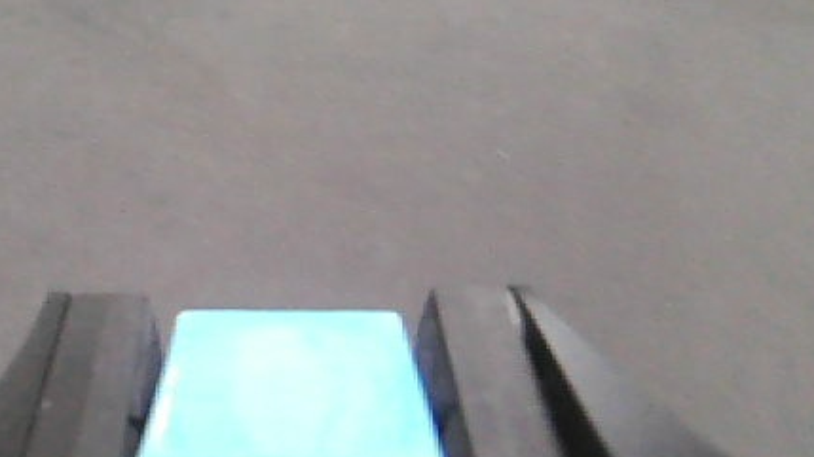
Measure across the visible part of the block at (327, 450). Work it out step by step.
Actual span: about 2.9 cm
Edges: (139, 450), (443, 450)
Apparent span = 443 - 139 = 304 px
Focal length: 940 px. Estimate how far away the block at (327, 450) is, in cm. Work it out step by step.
Depth = focal length * actual span / apparent span = 940 * 2.9 / 304 = 9.0 cm
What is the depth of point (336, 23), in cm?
78.1
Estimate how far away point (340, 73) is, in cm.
72.8
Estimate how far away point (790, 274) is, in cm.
59.1
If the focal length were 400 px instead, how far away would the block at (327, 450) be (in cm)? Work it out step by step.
Depth = focal length * actual span / apparent span = 400 * 2.9 / 304 = 3.8 cm
